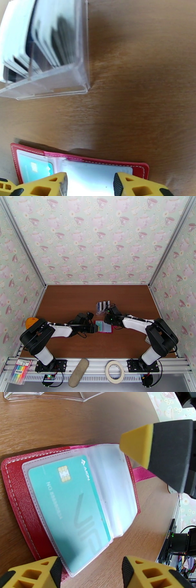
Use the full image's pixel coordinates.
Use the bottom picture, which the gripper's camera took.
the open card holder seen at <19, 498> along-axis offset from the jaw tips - 0.008 metres
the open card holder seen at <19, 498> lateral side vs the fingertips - Left
